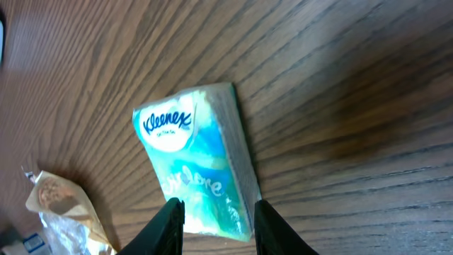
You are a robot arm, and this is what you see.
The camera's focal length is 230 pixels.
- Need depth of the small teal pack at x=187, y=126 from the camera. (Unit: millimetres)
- 102 millimetres.
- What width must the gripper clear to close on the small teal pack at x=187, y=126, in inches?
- 2.0 inches.
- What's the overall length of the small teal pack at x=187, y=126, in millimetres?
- 72 millimetres.
